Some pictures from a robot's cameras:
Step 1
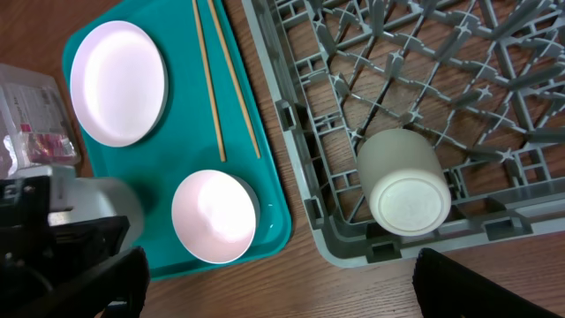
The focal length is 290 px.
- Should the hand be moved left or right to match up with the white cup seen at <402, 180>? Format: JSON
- {"value": "right"}
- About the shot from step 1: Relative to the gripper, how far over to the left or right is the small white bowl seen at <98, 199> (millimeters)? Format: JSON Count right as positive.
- {"right_mm": -219}
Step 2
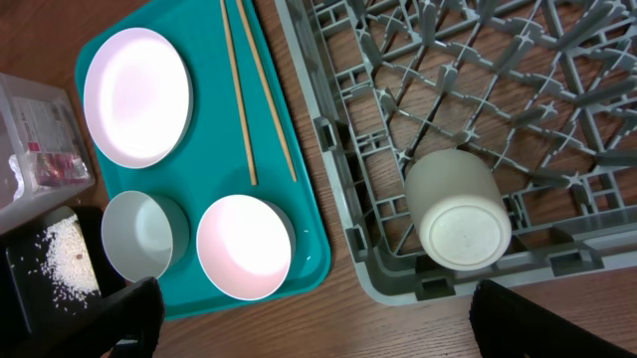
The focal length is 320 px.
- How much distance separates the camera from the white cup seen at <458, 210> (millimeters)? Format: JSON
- {"value_mm": 204}
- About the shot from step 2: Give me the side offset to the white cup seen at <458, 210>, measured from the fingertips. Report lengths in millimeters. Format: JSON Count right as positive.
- {"right_mm": 90}
